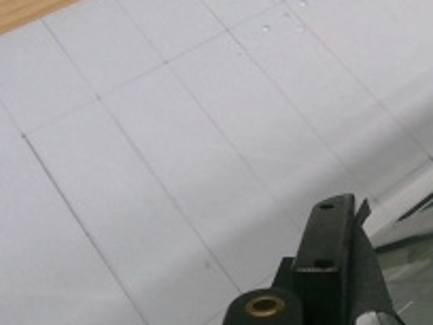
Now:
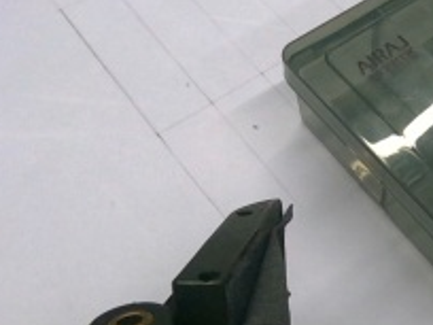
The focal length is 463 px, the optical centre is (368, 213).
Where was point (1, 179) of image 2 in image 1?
out of view
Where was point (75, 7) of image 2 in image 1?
[46, 132]
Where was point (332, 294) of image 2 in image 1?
out of view
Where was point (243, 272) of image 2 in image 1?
on the gripper
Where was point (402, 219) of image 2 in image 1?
out of view
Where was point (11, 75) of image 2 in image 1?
out of view
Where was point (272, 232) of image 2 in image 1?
on the gripper
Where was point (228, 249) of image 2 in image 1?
on the gripper
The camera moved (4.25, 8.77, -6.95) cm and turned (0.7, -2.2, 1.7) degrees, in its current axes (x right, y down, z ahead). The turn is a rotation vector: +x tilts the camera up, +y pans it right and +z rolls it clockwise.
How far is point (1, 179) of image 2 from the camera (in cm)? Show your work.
In image 1: out of view, so can't triangulate
Depth by eye ≈ 20.8 cm
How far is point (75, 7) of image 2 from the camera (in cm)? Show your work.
In image 1: (46, 132)
Lens distortion: small
Without the rotation = (46, 132) rotated by (-0.7, 2.2, -1.7) degrees = (70, 149)
Disparity in y = 149 - 7 = 142 px
Pixels from centre = 149 - 213 = -64 px
Depth = (focal length · move down - pixels from centre · move ahead) / disparity = (463 · 8.77 - (-64) · (-6.95)) / 142 = (4060.51 - 444.8) / 142 = 3615.71 / 142 = 25.5 cm
